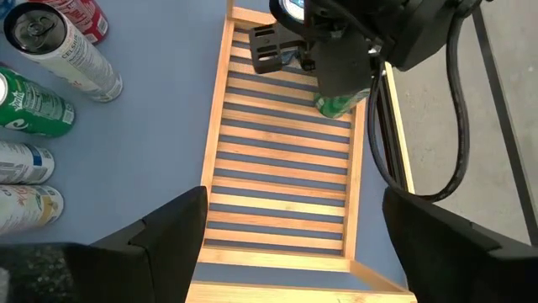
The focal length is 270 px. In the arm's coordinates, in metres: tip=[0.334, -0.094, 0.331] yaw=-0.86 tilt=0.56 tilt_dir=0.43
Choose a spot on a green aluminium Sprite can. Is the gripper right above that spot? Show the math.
Green aluminium Sprite can: at (36, 113)
Spot straight below the gripper: (243, 201)
Offset right in the image ≈ -0.255 m
Offset up in the image ≈ 0.101 m
Image right, in the arm's axes = (cos(yaw), sin(yaw)) = (cos(-0.86), sin(-0.86)) = (0.652, -0.758)
Image up, in the arm's axes = (-sin(yaw), cos(yaw)) = (0.758, 0.652)
Move = offset right * image right + offset up * image up = -0.255 * (0.652, -0.758) + 0.101 * (0.758, 0.652) = (-0.090, 0.259) m
Goal = tip + move = (0.334, -0.094) + (-0.090, 0.259) = (0.244, 0.165) m
Length of the move = sqrt((-0.090)^2 + 0.259^2) = 0.274 m
Lined up (within 0.02 m)? 0.274 >= 0.02, so no
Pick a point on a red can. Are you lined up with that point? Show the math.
Red can: at (82, 12)
Spot straight below the gripper: (243, 201)
Offset right in the image ≈ -0.227 m
Offset up in the image ≈ 0.248 m
Image right, in the arm's axes = (cos(yaw), sin(yaw)) = (cos(-0.86), sin(-0.86)) = (0.652, -0.758)
Image up, in the arm's axes = (-sin(yaw), cos(yaw)) = (0.758, 0.652)
Move = offset right * image right + offset up * image up = -0.227 * (0.652, -0.758) + 0.248 * (0.758, 0.652) = (0.040, 0.334) m
Goal = tip + move = (0.334, -0.094) + (0.040, 0.334) = (0.374, 0.240) m
Length of the move = sqrt(0.040^2 + 0.334^2) = 0.336 m
Lined up (within 0.02 m)? 0.336 >= 0.02, so no
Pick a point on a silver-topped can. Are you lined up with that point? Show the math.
Silver-topped can: at (44, 34)
Spot straight below the gripper: (243, 201)
Offset right in the image ≈ -0.213 m
Offset up in the image ≈ 0.161 m
Image right, in the arm's axes = (cos(yaw), sin(yaw)) = (cos(-0.86), sin(-0.86)) = (0.652, -0.758)
Image up, in the arm's axes = (-sin(yaw), cos(yaw)) = (0.758, 0.652)
Move = offset right * image right + offset up * image up = -0.213 * (0.652, -0.758) + 0.161 * (0.758, 0.652) = (-0.017, 0.266) m
Goal = tip + move = (0.334, -0.094) + (-0.017, 0.266) = (0.317, 0.172) m
Length of the move = sqrt((-0.017)^2 + 0.266^2) = 0.267 m
Lined up (within 0.02 m)? 0.267 >= 0.02, so no
